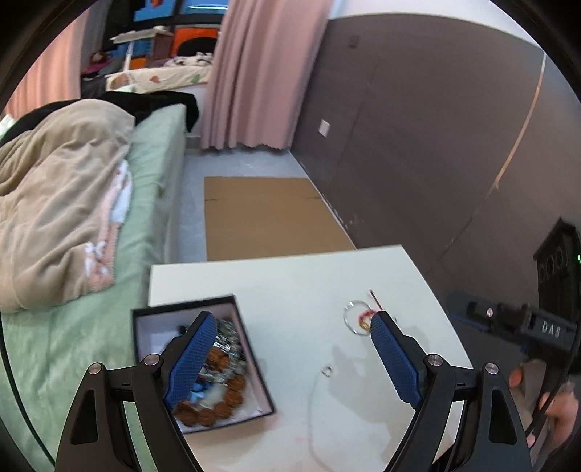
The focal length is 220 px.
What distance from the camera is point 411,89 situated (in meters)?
0.61

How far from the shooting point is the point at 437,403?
0.153 ft

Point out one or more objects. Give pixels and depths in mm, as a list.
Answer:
- open jewelry box (145,326): 180 mm

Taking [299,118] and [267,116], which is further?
[299,118]

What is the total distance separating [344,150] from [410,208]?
20.83 inches

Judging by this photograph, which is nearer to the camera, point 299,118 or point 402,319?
point 402,319

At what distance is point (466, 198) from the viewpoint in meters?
0.53

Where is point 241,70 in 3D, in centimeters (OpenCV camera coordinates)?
(-31.5, -113.1, 102.7)

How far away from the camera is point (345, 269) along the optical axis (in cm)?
34.3

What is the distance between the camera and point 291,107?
1327 millimetres

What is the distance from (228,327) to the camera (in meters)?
0.21

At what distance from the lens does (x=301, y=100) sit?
4.427ft

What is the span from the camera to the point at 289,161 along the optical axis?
159.4 cm

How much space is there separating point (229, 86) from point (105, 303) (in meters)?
1.42

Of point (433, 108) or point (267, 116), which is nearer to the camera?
point (433, 108)

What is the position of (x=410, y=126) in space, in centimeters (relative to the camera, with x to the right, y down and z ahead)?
(45.7, -48.7, 67.6)

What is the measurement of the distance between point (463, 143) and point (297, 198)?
0.93 metres

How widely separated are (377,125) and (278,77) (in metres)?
0.82
